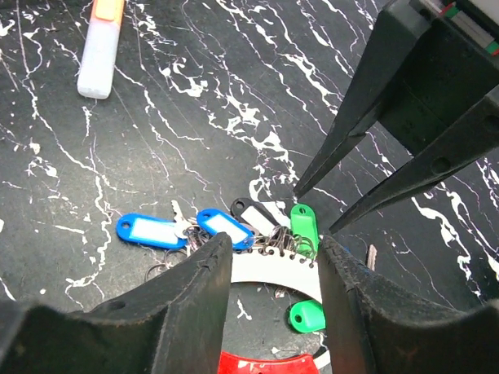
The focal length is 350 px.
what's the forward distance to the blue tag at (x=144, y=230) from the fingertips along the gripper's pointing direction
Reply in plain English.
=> Depth-wise, along the approach, the blue tag at (x=144, y=230) lies in front of the fingers by 5.5 centimeters.
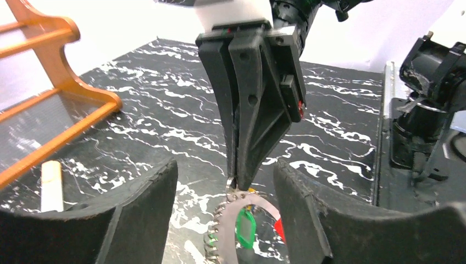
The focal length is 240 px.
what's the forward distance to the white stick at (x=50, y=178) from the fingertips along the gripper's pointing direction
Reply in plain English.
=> Depth-wise, along the approach, the white stick at (x=50, y=178) lies in front of the fingers by 8.0 centimeters.
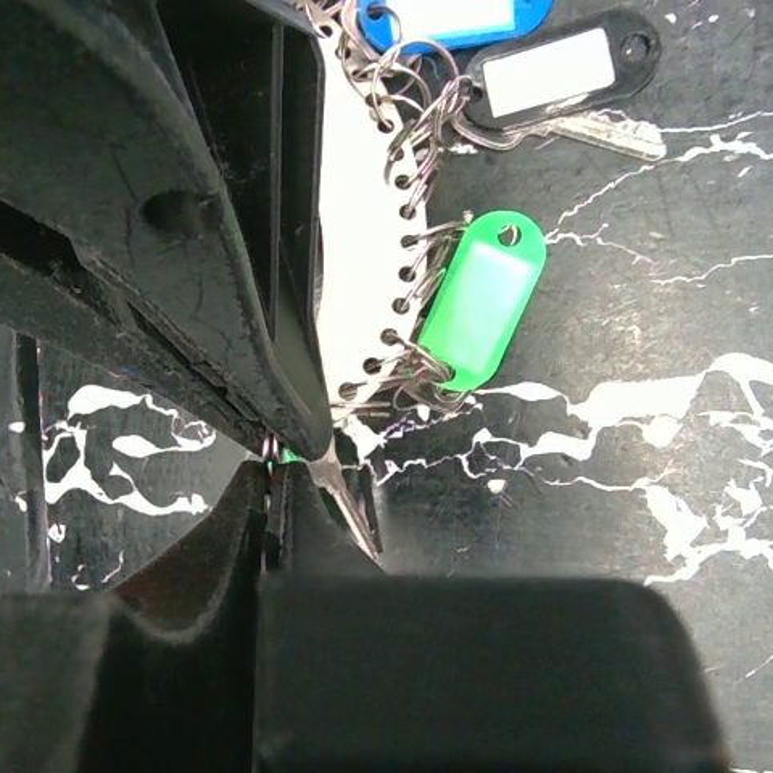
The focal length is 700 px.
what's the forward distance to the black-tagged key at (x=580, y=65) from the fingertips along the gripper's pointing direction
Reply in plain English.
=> Depth-wise, along the approach, the black-tagged key at (x=580, y=65) lies in front of the fingers by 8.9 centimeters.
